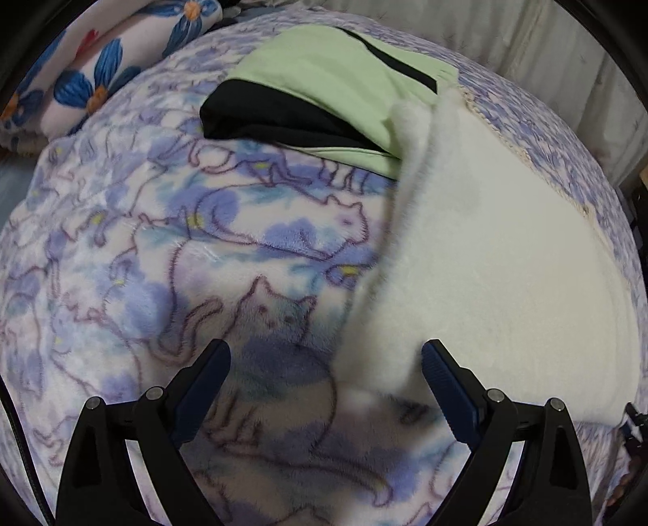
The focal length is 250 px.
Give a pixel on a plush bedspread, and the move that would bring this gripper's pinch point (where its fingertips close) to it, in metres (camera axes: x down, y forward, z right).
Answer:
(170, 251), offset (-0.050, 0.009, -0.098)

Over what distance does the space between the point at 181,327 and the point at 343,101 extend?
220 mm

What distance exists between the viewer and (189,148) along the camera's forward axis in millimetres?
180

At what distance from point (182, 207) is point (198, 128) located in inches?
4.13

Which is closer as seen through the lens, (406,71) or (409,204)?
(409,204)

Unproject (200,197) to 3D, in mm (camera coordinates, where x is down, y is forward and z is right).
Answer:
(-56, 161, -89)

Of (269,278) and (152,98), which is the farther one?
(152,98)

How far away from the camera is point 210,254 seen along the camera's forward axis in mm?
143

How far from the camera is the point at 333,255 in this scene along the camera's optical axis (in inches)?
6.19

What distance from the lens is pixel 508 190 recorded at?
0.572 ft

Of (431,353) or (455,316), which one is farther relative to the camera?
(455,316)

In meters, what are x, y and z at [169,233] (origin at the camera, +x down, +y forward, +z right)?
(-0.028, 0.145, -0.104)

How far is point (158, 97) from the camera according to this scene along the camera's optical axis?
0.216m

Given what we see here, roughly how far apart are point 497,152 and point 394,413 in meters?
0.257

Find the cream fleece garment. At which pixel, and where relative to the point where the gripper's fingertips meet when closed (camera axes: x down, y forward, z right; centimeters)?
(506, 275), offset (-3.4, 1.9, 13.8)

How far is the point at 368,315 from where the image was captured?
0.125 meters

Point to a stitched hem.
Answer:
[523, 150]

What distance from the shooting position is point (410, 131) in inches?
6.51

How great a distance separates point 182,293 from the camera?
0.130m

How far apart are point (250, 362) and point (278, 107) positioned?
19.9 centimetres
